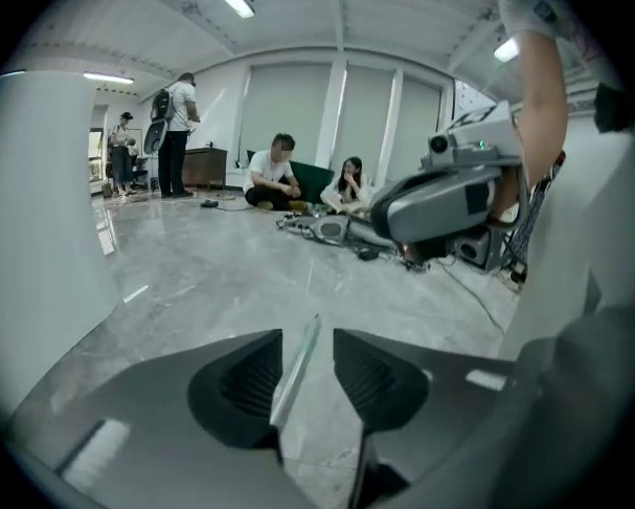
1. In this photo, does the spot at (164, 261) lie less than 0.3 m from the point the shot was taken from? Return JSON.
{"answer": false}
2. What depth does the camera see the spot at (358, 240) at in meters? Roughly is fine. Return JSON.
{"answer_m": 1.00}
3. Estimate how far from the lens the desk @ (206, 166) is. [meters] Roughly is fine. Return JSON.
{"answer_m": 2.07}
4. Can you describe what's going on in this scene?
A wide, distorted view looks out between two dark gripper jaws over a glossy floor. Two people sit on the floor near covered windows with grey equipment and cables close by, while others stand further back on the left. On the right, someone's arm reaches in with a bulky grey device.
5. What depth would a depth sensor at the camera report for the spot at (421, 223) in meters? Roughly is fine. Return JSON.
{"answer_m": 0.08}
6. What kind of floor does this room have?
It has a shiny, pale grey floor with a marble-like look.
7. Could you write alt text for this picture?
Fisheye view past dark gripper jaws into a bright room where people sit and stand while an arm holds up a grey device with a camera lens.
